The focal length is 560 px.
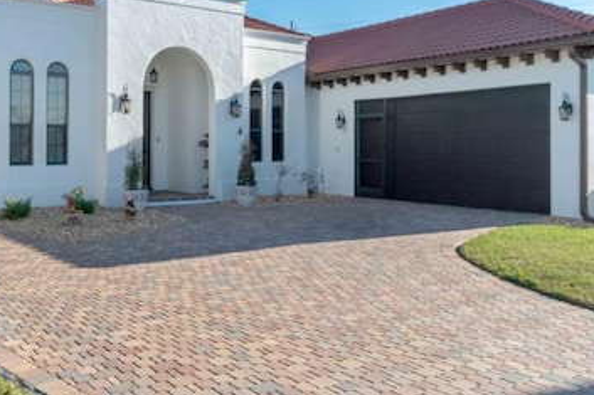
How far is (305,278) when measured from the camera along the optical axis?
23.9 feet

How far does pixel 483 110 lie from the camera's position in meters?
14.5

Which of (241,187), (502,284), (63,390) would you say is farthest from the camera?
(241,187)

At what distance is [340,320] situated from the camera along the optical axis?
5.70 meters

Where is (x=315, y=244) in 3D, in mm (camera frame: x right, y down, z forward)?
(277, 771, 9568)

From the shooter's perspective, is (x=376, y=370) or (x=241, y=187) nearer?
(x=376, y=370)

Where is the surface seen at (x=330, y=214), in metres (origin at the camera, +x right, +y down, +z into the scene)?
(0.74, 0.38, 13.45)

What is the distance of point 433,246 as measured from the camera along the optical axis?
9.68m

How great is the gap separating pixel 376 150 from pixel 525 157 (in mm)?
4322

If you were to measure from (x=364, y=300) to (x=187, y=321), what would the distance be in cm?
206

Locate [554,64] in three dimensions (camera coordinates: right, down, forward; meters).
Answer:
(5.64, -2.98, 13.23)

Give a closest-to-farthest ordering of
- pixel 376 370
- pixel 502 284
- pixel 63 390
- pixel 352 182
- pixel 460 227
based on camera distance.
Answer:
1. pixel 63 390
2. pixel 376 370
3. pixel 502 284
4. pixel 460 227
5. pixel 352 182

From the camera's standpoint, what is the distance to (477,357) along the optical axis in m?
4.87

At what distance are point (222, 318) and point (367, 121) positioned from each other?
12.4m

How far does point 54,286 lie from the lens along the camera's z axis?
6443 mm

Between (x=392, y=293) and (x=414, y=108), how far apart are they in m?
10.1

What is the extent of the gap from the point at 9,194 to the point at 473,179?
11336mm

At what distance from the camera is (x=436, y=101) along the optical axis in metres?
15.5

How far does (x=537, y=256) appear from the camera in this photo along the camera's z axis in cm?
853

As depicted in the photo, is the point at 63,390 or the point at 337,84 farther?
the point at 337,84

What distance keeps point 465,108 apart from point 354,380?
11.8 m

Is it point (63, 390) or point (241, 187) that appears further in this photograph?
point (241, 187)

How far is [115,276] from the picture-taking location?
23.1ft
